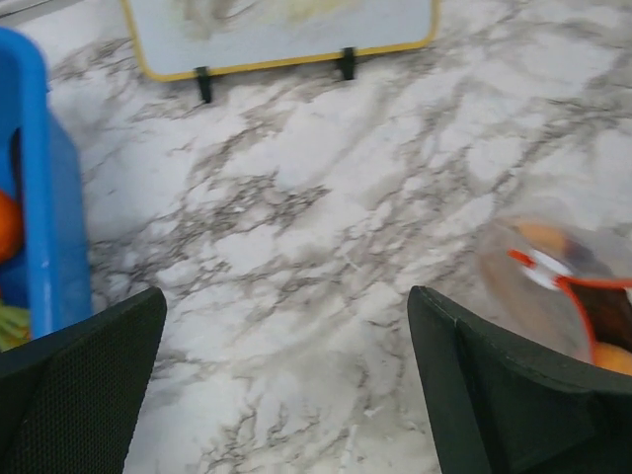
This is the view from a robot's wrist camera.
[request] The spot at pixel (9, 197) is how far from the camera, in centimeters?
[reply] About 36.8 cm
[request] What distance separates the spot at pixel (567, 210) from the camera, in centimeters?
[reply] About 42.9 cm
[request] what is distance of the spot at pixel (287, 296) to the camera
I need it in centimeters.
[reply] About 39.6 cm
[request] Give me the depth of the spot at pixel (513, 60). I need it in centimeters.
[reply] About 47.4 cm
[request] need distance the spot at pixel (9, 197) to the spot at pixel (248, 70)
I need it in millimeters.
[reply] About 260 mm
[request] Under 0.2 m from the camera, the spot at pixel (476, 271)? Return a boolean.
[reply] False
